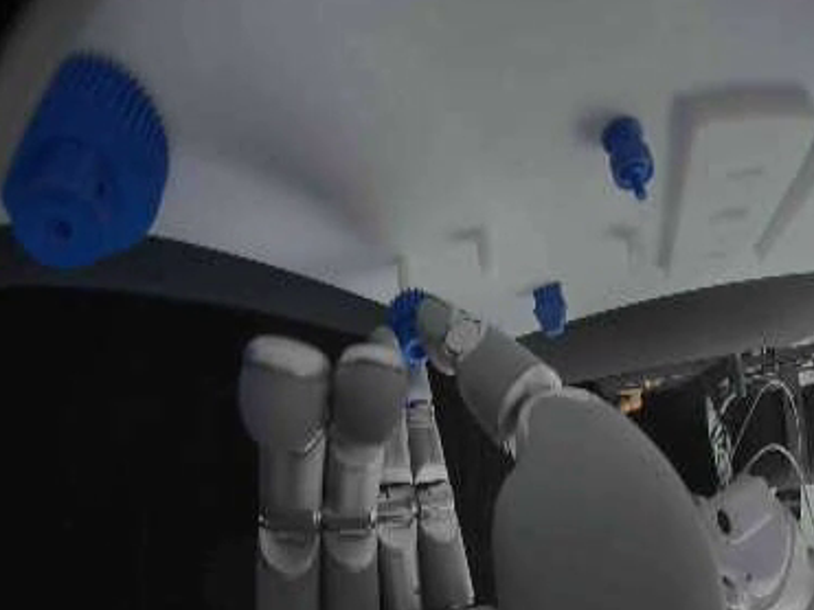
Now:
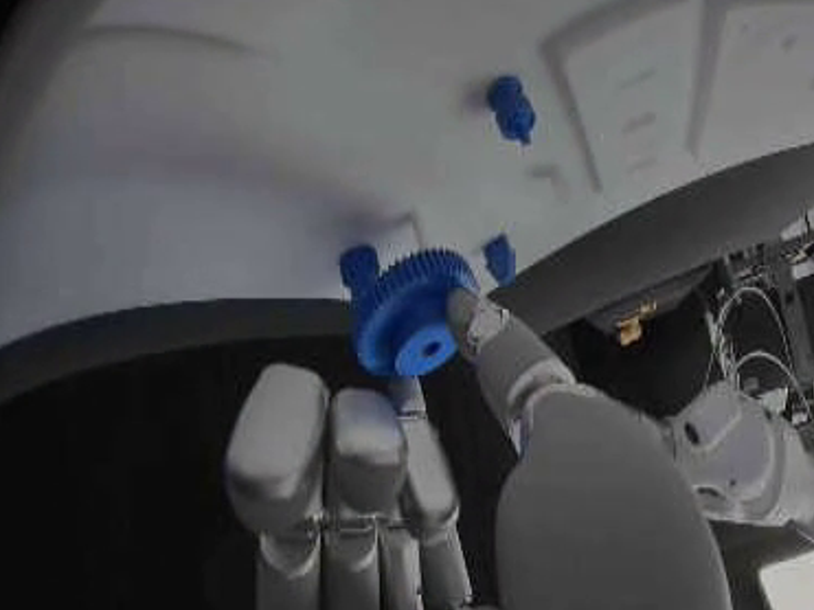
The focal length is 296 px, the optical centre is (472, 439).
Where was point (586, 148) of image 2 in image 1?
[673, 222]
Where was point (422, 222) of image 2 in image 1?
[489, 246]
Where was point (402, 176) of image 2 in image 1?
[488, 187]
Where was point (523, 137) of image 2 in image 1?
[638, 189]
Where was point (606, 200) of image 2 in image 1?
[667, 277]
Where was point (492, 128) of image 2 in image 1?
[603, 169]
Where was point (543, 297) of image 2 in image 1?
[572, 351]
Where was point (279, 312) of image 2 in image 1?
[306, 294]
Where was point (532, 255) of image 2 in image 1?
[578, 311]
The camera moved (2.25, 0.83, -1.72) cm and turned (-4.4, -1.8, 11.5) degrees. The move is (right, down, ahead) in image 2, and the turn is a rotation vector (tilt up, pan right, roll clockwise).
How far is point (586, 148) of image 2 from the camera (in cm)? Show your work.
Same point in image 1: (673, 222)
Lens distortion: too large to triangulate
Estimated depth ≈ 11.4 cm
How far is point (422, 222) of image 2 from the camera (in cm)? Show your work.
Same point in image 1: (489, 246)
Lens distortion: too large to triangulate
Estimated depth ≈ 14.1 cm
